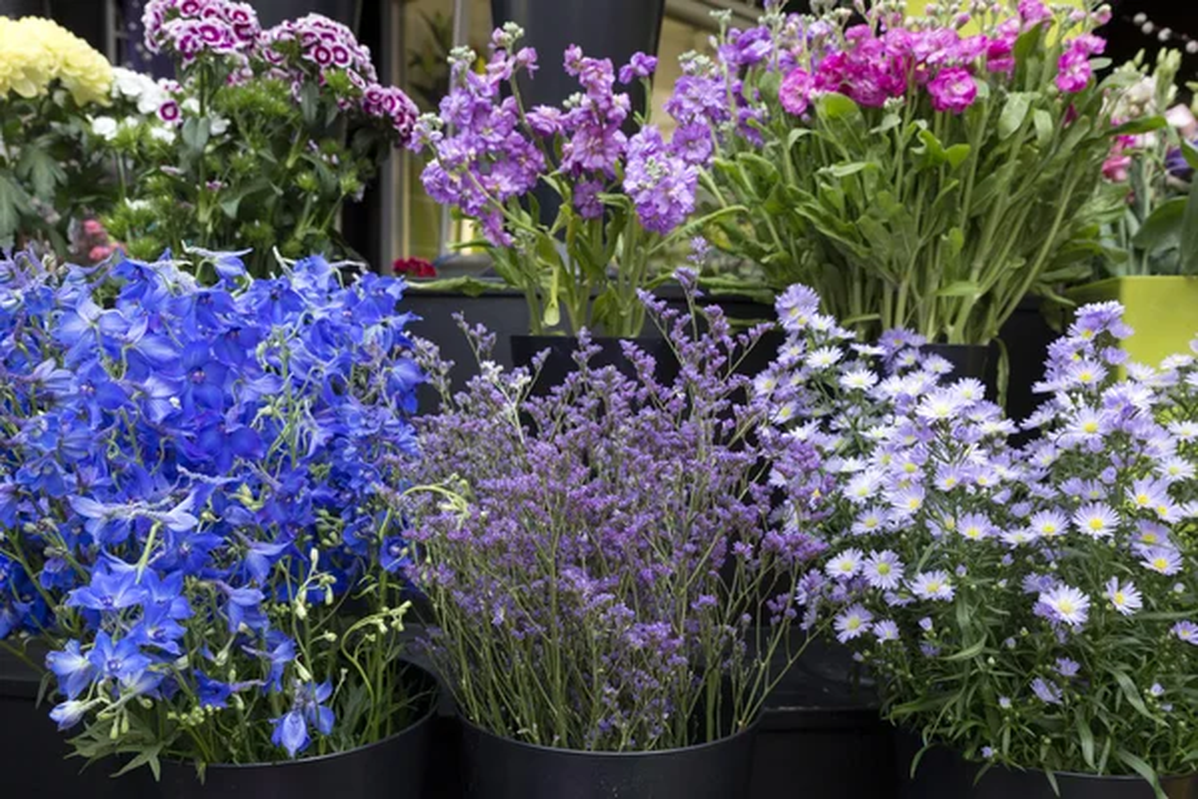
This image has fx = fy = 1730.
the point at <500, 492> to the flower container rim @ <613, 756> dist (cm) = 24
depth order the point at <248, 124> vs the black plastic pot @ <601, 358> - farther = point at <248, 124>
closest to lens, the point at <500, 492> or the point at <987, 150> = point at <500, 492>
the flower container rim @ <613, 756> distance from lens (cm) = 141
